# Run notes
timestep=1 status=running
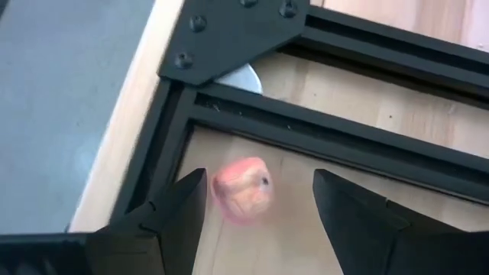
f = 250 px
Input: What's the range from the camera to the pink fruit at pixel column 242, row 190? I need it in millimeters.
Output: 113
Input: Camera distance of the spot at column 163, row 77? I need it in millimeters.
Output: 120
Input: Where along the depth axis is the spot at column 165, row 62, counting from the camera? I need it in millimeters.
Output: 119
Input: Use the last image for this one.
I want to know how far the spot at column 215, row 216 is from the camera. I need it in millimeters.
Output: 126
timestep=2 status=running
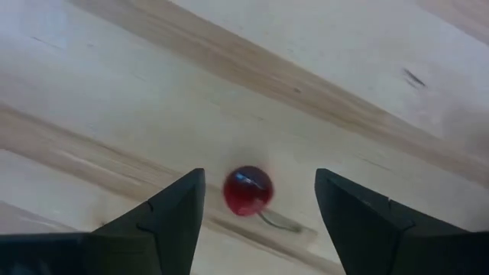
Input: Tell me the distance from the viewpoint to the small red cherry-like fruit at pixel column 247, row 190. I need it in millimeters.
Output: 114
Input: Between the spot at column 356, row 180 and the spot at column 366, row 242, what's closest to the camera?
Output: spot at column 366, row 242
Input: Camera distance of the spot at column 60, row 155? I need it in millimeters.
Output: 128
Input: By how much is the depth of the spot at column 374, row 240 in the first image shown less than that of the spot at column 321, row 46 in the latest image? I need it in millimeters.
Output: 43
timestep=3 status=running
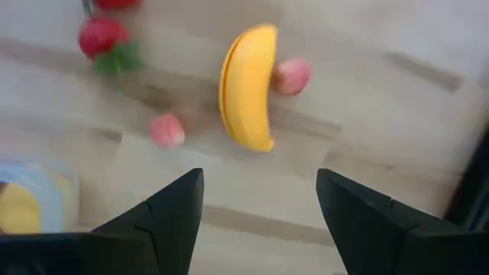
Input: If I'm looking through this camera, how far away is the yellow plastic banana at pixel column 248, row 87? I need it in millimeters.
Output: 174
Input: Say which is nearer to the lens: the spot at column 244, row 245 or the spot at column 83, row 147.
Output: spot at column 83, row 147
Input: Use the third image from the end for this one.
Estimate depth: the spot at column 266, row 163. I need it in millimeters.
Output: 131
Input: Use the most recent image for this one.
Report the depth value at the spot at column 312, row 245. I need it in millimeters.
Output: 245
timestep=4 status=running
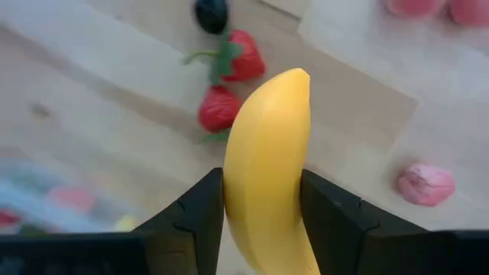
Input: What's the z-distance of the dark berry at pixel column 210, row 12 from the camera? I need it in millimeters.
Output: 155
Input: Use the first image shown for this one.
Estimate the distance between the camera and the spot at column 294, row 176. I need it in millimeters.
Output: 130
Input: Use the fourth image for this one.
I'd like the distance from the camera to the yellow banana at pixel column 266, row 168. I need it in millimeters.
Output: 96
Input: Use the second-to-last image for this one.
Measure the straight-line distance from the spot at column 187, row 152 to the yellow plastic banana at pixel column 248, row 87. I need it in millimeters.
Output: 79
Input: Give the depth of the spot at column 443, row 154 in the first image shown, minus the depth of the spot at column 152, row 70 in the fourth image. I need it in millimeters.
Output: -67
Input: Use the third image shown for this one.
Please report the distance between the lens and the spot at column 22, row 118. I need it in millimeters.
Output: 188
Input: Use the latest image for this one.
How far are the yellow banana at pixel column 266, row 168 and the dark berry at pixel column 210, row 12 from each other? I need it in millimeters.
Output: 111
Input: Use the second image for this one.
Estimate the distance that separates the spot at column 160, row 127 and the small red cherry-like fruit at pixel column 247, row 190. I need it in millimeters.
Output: 53
